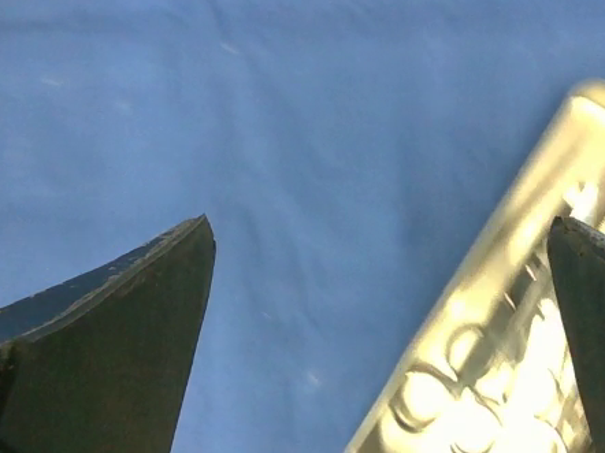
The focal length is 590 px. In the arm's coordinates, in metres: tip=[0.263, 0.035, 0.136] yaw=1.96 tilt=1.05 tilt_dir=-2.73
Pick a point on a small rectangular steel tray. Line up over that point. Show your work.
Small rectangular steel tray: at (475, 423)
Spot straight below the gripper: (391, 243)
Gap right in the image: about 0.037 m
Gap up in the image: about -0.078 m
Image right, in the arm's axes = (cos(yaw), sin(yaw)) = (cos(1.96), sin(1.96)) = (-0.379, 0.925)
Image up, in the arm's axes = (-sin(yaw), cos(yaw)) = (-0.925, -0.379)
Move = gap right * image right + gap up * image up = 0.037 * (-0.379, 0.925) + (-0.078) * (-0.925, -0.379) = (0.058, 0.064) m
Target = tip + move = (0.263, 0.035) + (0.058, 0.064) = (0.321, 0.099) m
Length of the move = sqrt(0.058^2 + 0.064^2) = 0.086 m
Lined up to begin with (within 0.02 m)? 0.086 >= 0.02, so no
